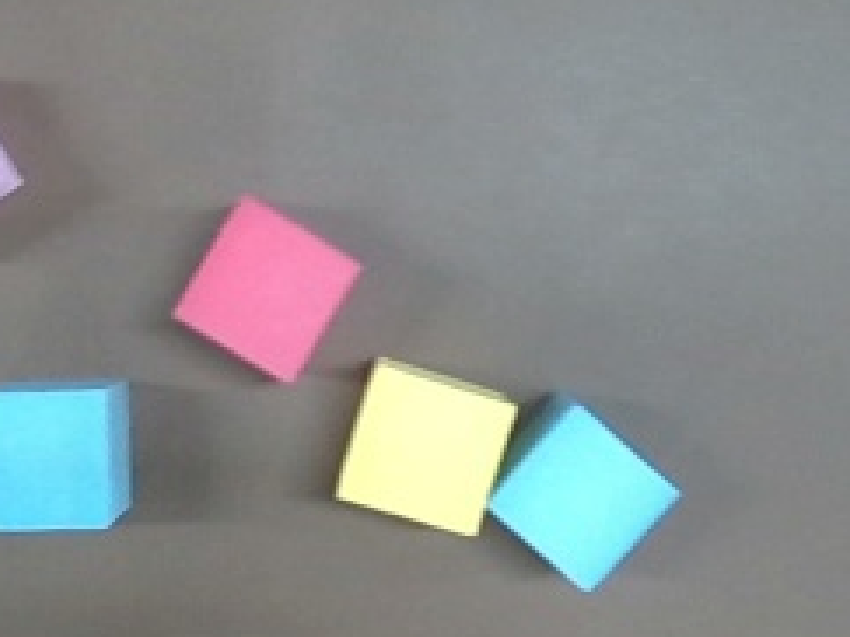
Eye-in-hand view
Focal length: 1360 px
If this photo were rotated 90 degrees clockwise, would the yellow block near x=428, y=446 end up below or above the light blue block near x=582, y=498?
above
Were the yellow block near x=428, y=446 and the light blue block near x=582, y=498 swapped, would the camera then see the light blue block near x=582, y=498 to the right or left of the yellow block near x=428, y=446?
left
